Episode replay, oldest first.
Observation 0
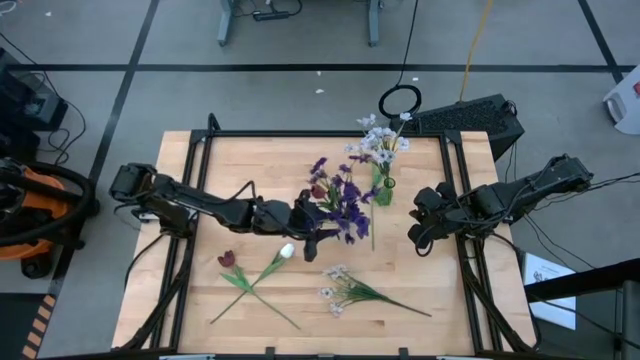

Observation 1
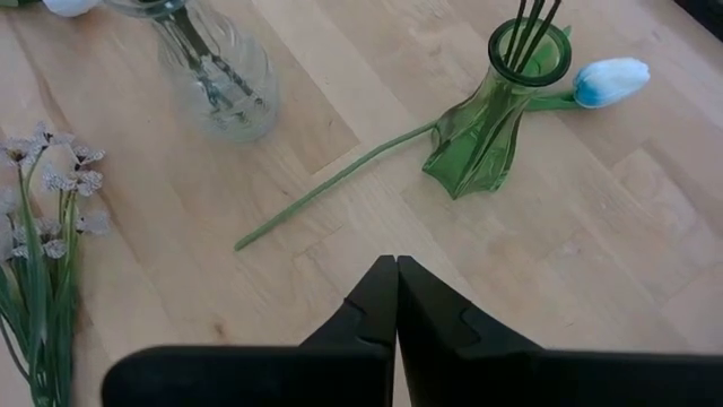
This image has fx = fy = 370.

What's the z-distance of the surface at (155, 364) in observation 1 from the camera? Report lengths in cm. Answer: 3.4 cm
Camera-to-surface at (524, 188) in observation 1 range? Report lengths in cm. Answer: 27.4 cm
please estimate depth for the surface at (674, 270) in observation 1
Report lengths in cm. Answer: 25.5 cm
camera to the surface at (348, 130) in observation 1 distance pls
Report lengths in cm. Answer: 29.0 cm
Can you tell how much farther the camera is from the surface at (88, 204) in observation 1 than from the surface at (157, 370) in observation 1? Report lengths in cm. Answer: 24.4 cm
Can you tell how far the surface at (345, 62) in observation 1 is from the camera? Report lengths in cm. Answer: 30.7 cm
